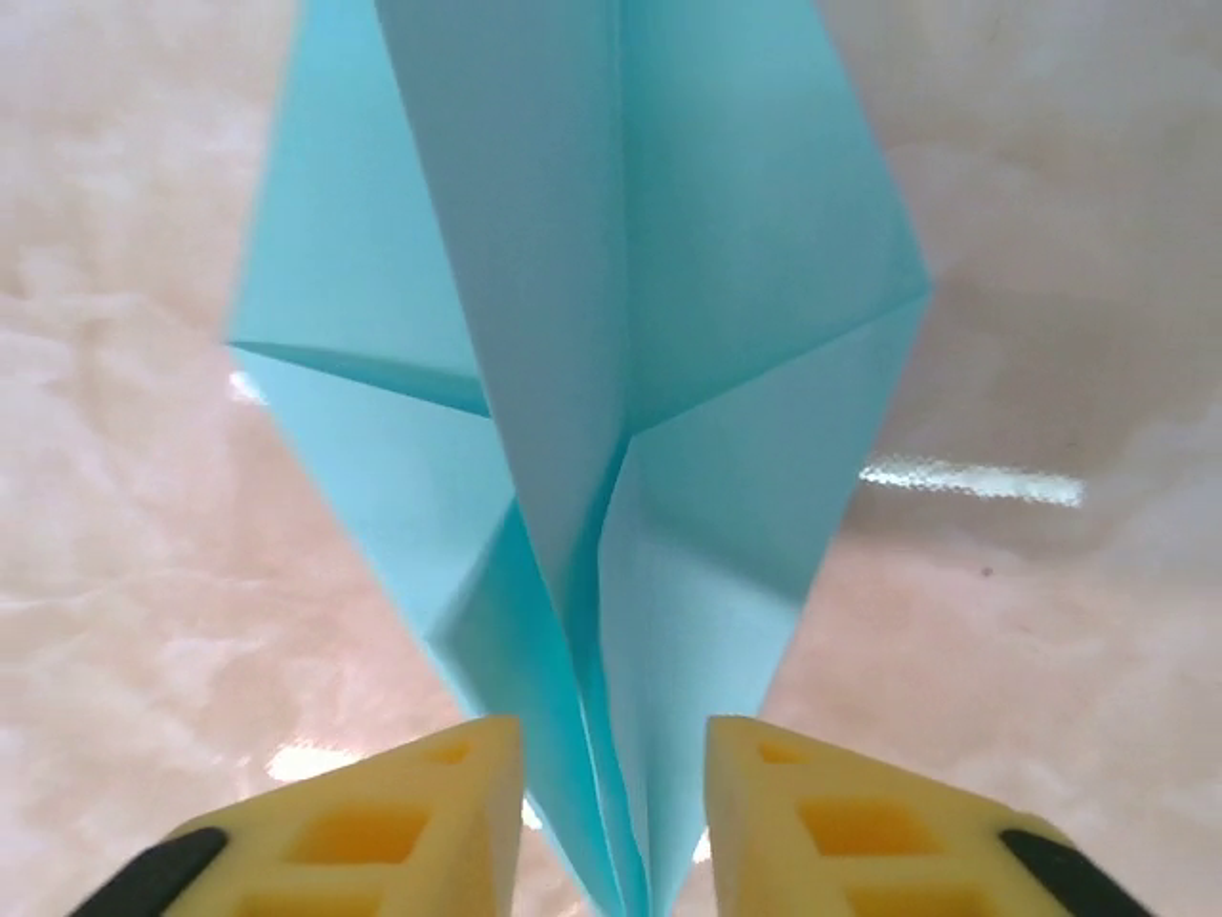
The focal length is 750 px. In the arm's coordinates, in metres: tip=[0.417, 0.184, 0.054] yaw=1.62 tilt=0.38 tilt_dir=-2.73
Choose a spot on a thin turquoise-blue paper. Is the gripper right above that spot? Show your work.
Thin turquoise-blue paper: at (583, 297)
Where the gripper would land: (642, 663)
Error right in the picture ≈ -0.007 m
Error up in the picture ≈ 0.058 m
Picture right, in the arm's axes = (cos(yaw), sin(yaw)) = (cos(1.62), sin(1.62)) = (-0.049, 0.999)
Picture up, in the arm's axes = (-sin(yaw), cos(yaw)) = (-0.999, -0.049)
Move = error right * picture right + error up * picture up = -0.007 * (-0.049, 0.999) + 0.058 * (-0.999, -0.049) = (-0.058, -0.010) m
Target = tip + move = (0.417, 0.184) + (-0.058, -0.010) = (0.359, 0.174) m
Distance to move = sqrt((-0.058)^2 + (-0.010)^2) = 0.059 m
Lined up (within 0.02 m)? 0.059 >= 0.02, so no
